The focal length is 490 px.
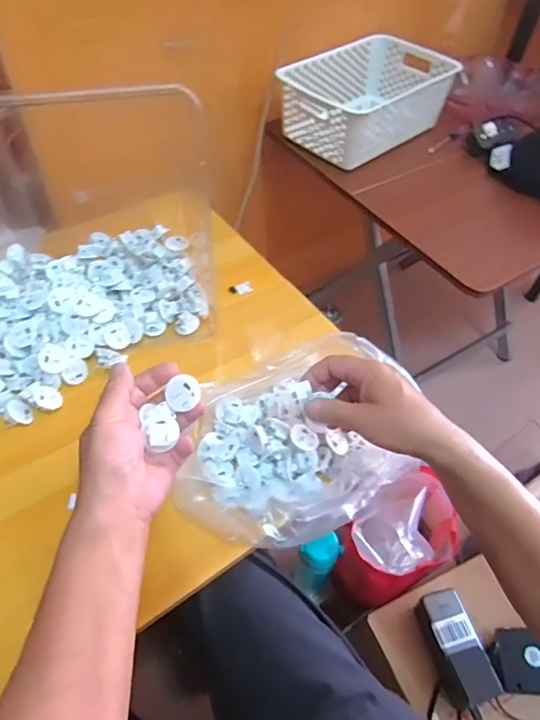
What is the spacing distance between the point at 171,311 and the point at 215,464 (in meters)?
0.230

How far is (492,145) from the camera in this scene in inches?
34.23

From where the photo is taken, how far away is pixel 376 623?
69.0 cm

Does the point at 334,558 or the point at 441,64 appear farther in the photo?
the point at 441,64

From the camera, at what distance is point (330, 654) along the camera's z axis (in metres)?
0.478

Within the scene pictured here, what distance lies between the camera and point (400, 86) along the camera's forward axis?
0.981 meters

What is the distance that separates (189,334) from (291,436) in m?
0.214

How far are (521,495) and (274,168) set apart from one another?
840 millimetres

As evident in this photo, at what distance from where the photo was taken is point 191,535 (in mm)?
486

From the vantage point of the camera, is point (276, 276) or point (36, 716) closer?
point (36, 716)

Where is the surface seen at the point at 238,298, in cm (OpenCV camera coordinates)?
(-4.5, -8.8, 69.7)

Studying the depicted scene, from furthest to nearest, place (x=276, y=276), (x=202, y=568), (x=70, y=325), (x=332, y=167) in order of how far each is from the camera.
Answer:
(x=332, y=167) → (x=276, y=276) → (x=70, y=325) → (x=202, y=568)

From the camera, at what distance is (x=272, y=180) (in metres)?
1.045

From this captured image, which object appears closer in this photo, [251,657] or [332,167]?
[251,657]

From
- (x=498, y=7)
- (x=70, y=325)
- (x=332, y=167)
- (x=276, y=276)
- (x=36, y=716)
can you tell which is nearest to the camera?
(x=36, y=716)

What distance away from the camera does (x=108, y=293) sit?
0.650 meters

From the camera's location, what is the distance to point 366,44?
0.958 m

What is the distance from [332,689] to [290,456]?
219mm

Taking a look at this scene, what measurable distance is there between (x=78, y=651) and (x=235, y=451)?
25.0 centimetres

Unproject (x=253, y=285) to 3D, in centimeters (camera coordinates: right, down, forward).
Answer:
(-2.4, -11.0, 71.6)

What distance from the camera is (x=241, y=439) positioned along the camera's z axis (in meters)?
0.536

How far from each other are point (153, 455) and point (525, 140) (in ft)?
2.584

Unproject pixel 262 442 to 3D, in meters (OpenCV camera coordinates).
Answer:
(-0.008, 0.087, 0.515)
